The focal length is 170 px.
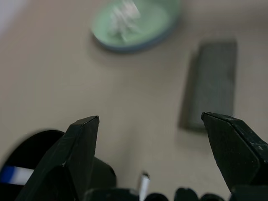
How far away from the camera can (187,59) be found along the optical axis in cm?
28.3

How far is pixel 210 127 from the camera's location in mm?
96

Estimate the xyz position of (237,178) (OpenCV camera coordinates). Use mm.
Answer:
(45, 34, 71)

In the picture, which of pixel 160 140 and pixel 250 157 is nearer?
pixel 250 157

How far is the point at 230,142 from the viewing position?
76mm

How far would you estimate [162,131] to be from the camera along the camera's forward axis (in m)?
0.241

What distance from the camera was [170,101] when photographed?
0.849ft

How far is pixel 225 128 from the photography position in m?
0.080

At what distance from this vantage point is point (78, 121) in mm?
88

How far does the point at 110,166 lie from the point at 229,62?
242 mm

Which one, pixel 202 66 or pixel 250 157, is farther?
pixel 202 66

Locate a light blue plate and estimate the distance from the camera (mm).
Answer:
(125, 47), 329 mm

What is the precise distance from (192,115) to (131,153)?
0.338 feet

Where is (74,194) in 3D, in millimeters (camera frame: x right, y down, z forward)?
(-23, 36, 63)

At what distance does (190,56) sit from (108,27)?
0.197 meters

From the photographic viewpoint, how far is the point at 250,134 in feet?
0.227

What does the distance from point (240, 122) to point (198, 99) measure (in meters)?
0.172

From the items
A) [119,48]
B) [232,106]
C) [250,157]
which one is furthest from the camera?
[119,48]
